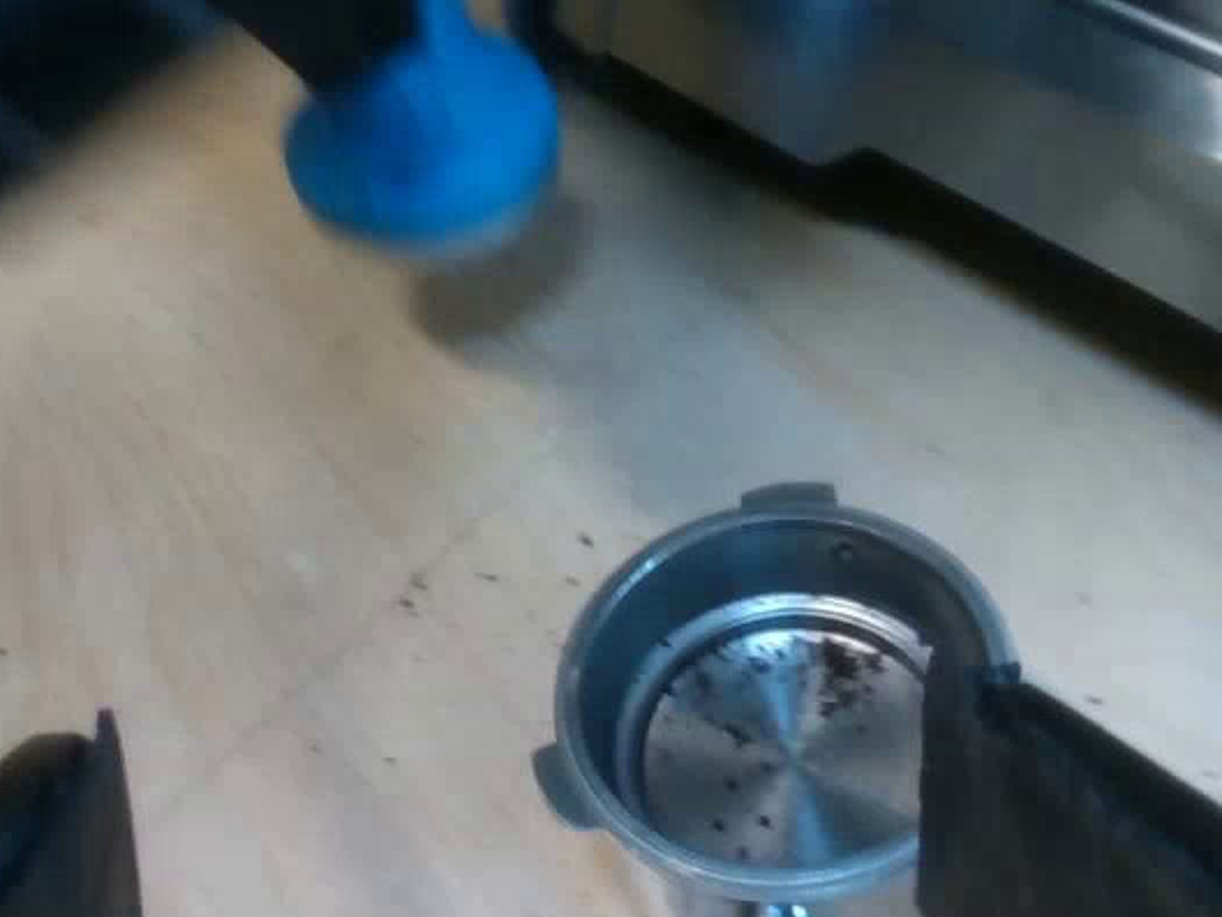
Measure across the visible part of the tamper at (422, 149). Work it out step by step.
True span ≈ 4.2 cm
Endpoints: (365, 240), (495, 35)
Apparent span = √((495 - 365)² + (240 - 35)²) = 243 px
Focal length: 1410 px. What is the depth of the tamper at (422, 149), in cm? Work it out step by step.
Depth = focal length · true span / apparent span = 1410 · 4.2 / 243 = 24.4 cm
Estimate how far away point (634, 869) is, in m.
0.211
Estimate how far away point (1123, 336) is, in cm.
25.6
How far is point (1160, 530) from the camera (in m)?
0.232
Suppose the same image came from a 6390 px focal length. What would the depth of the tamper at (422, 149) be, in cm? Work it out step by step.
Depth = focal length · true span / apparent span = 6390 · 4.2 / 243 = 110.4 cm
